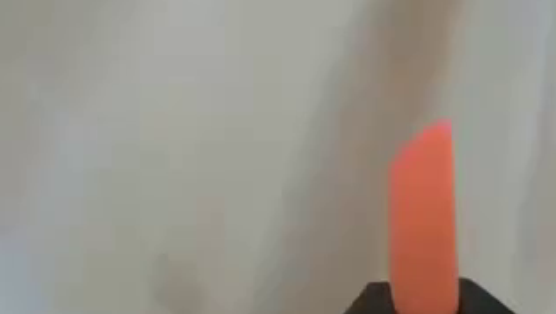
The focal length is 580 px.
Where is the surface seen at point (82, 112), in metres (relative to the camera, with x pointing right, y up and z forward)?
(-0.049, 0.011, 0.159)

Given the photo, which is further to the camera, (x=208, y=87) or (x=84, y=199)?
(x=208, y=87)

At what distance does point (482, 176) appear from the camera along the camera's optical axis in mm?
185

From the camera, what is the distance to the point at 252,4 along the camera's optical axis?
0.19m

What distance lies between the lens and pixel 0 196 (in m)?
0.15

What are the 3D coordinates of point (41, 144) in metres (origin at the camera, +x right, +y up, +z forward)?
(-0.057, 0.003, 0.154)

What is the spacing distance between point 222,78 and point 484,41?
10.0 cm

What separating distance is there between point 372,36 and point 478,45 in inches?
1.70

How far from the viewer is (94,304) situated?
0.14 meters

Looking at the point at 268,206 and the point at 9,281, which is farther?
the point at 268,206

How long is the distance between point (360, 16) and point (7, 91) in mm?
107

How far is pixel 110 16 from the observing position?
172 mm

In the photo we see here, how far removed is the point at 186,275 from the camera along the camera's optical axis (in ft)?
0.49

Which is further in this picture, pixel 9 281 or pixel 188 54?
pixel 188 54

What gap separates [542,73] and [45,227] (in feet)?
0.58

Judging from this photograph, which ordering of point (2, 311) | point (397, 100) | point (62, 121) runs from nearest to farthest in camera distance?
point (2, 311) → point (62, 121) → point (397, 100)

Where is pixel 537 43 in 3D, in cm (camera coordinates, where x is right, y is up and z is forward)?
(10.1, 4.5, 21.5)

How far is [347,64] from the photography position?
188mm

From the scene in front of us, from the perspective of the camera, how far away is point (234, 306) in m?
0.15

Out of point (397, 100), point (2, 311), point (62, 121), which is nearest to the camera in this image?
point (2, 311)

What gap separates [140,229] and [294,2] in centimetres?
8.8

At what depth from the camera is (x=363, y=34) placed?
193 mm

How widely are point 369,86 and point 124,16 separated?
7.5 cm
